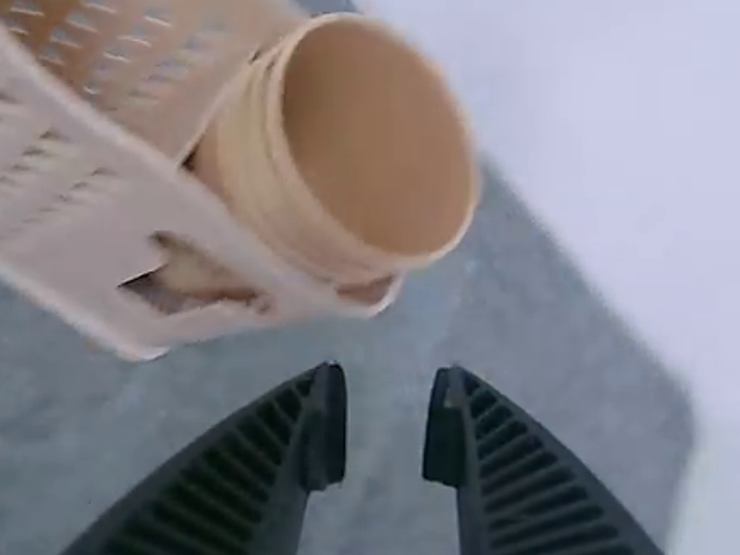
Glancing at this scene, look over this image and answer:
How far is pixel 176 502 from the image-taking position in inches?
3.78

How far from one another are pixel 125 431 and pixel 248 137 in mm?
186

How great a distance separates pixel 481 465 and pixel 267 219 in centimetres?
13.2

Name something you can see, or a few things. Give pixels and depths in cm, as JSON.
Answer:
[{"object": "cup", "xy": [358, 156], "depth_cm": 26.5}, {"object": "basket", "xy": [50, 139], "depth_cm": 22.0}]

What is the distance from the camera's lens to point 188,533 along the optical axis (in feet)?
0.30

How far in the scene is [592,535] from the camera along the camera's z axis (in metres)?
0.09

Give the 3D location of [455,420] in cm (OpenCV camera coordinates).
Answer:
(1.3, 2.2, 11.7)

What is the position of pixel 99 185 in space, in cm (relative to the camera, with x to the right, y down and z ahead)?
(-8.0, -2.7, 23.2)

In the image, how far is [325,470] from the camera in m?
0.12

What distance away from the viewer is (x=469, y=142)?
9.57 inches

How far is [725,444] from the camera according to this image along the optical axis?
2.130 feet

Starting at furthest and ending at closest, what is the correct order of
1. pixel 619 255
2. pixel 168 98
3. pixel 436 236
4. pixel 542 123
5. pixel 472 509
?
pixel 619 255 > pixel 542 123 > pixel 168 98 > pixel 436 236 > pixel 472 509

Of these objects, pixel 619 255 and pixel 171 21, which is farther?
pixel 619 255

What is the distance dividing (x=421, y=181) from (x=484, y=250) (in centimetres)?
28.8

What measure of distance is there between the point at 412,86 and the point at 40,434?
0.21 m

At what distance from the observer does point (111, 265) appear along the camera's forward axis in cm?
28.4

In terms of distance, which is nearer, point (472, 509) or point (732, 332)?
point (472, 509)

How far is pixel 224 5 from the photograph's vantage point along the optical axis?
248 millimetres
